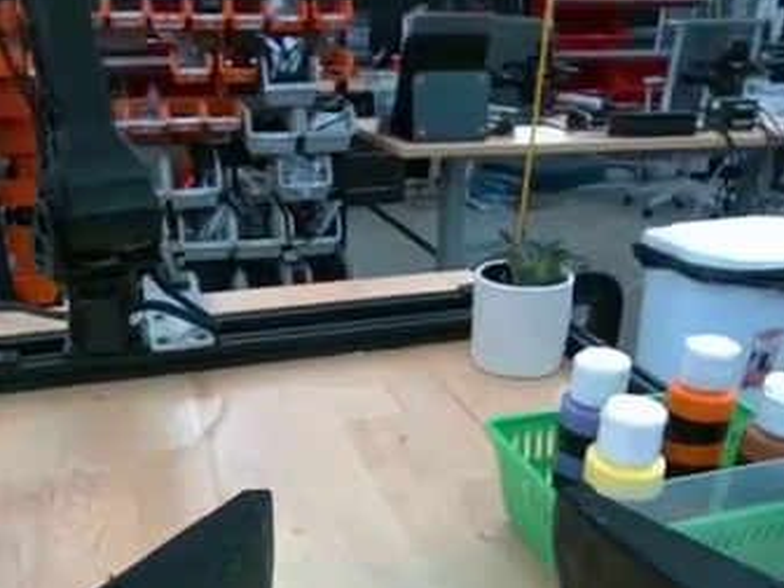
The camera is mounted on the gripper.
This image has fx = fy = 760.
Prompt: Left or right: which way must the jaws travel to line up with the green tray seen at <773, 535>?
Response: right

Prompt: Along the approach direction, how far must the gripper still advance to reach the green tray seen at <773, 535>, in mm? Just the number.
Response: 201

